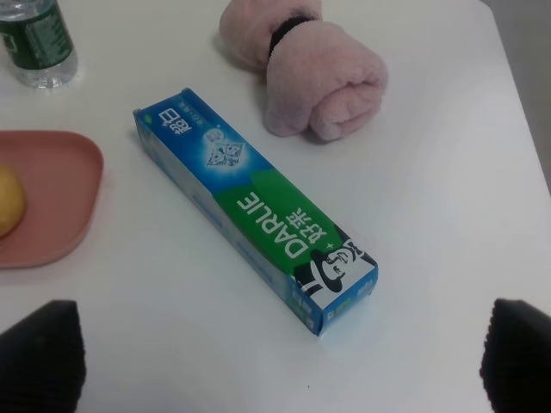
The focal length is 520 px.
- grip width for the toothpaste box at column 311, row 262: 67 mm
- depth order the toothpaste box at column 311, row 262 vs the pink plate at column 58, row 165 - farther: The pink plate
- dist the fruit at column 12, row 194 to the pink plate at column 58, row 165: 62 mm
